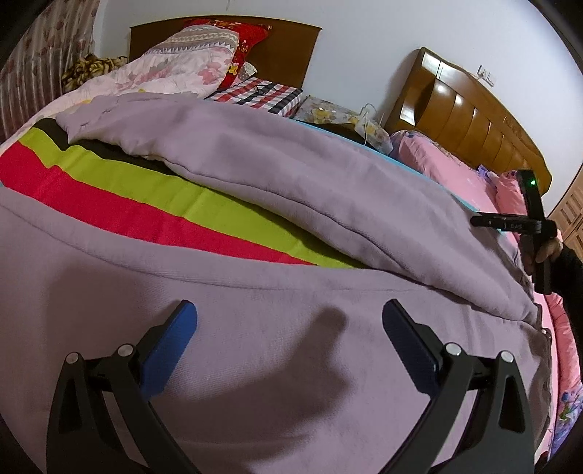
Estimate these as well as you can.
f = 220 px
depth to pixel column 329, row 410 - 9.0 centimeters
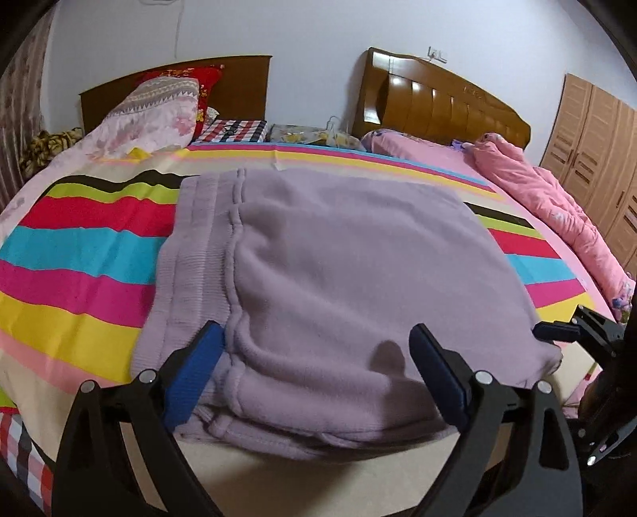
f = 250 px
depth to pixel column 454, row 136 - 144.6 centimeters
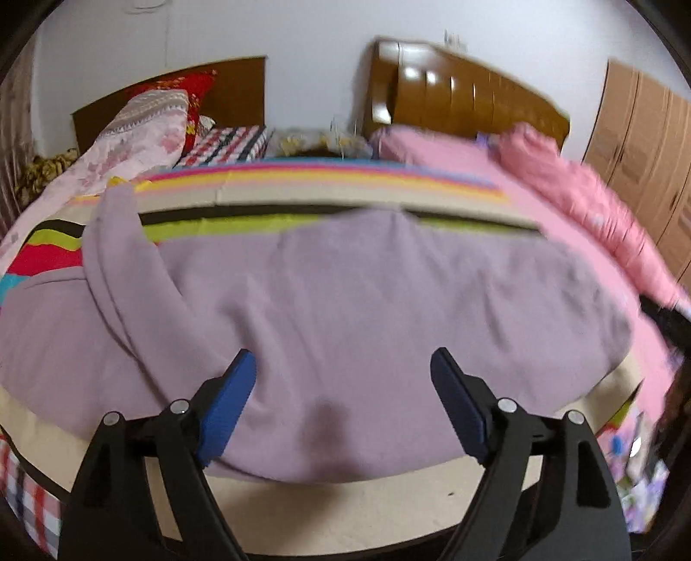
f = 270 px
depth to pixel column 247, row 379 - 10.1 centimeters
